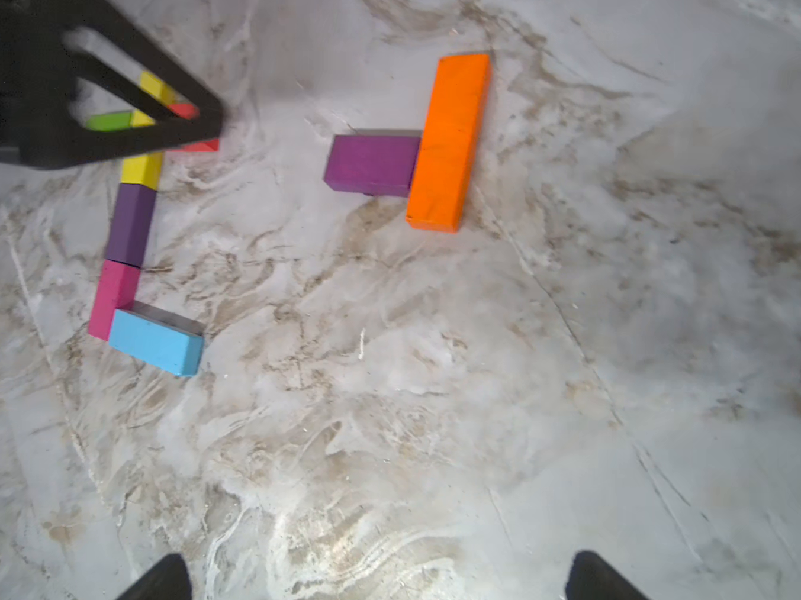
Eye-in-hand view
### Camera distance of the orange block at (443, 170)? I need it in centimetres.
21.8

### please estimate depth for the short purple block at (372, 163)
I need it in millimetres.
236

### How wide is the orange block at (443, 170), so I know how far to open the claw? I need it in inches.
1.2

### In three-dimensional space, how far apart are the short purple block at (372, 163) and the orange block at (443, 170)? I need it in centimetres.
4.5

